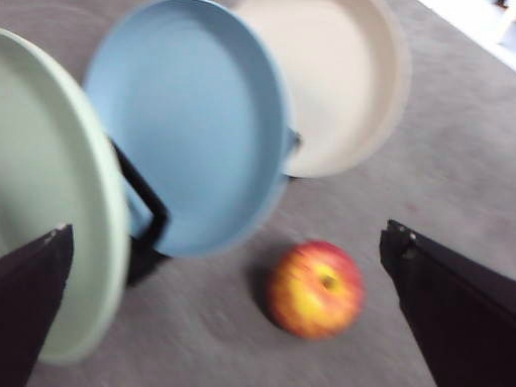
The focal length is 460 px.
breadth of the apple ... 7.7 cm.
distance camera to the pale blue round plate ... 37.9 cm.
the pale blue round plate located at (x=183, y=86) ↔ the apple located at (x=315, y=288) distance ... 19.1 cm.
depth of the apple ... 34.7 cm.
